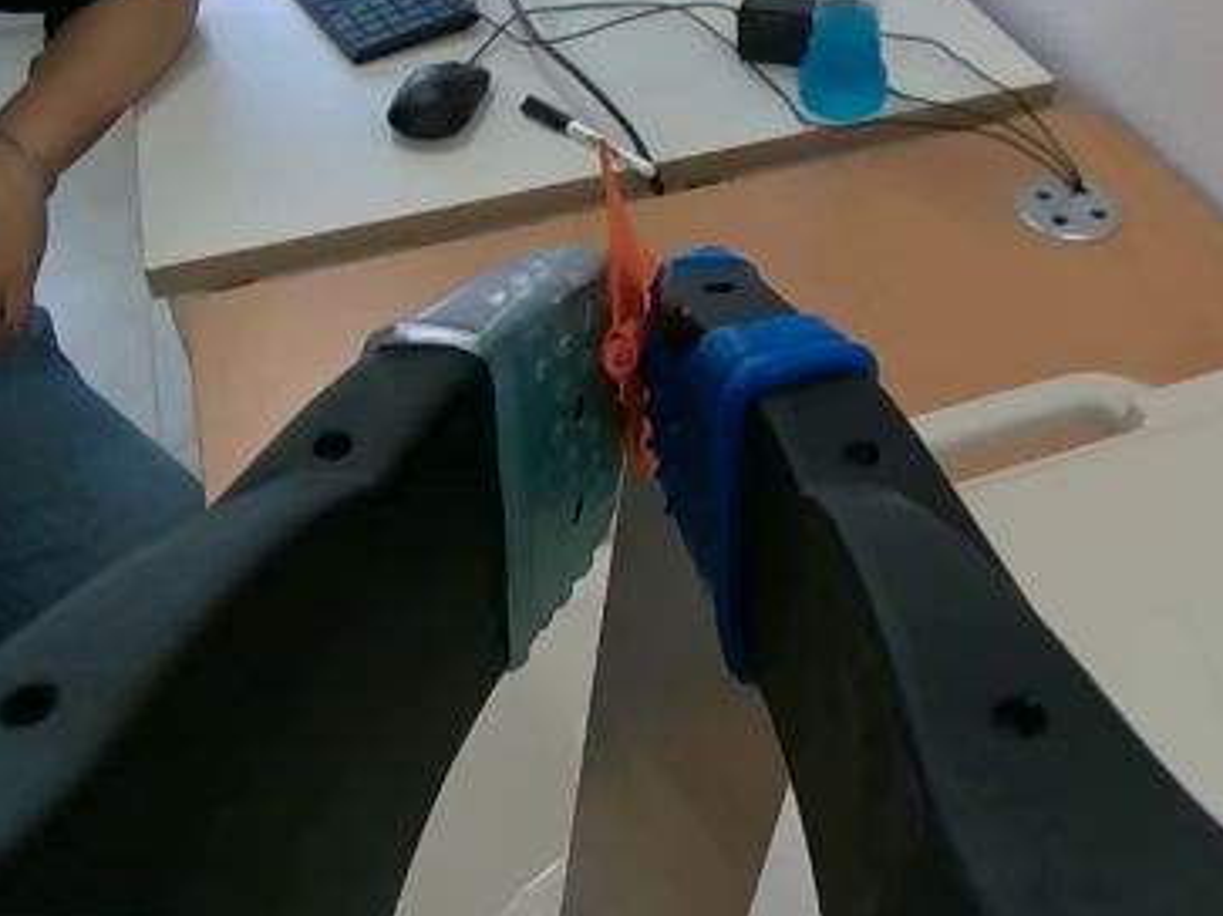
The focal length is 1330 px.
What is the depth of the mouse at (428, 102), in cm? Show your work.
Real span ≈ 6.6 cm
Endpoints: (392, 102), (483, 102)
Apparent span = 483 − 392 = 91 px
Distance from the camera = focal length × real span / apparent span = 1330 × 6.6 / 91 = 96.5 cm
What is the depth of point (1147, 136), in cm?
100.4
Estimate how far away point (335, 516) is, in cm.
8.2
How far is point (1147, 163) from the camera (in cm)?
98.5
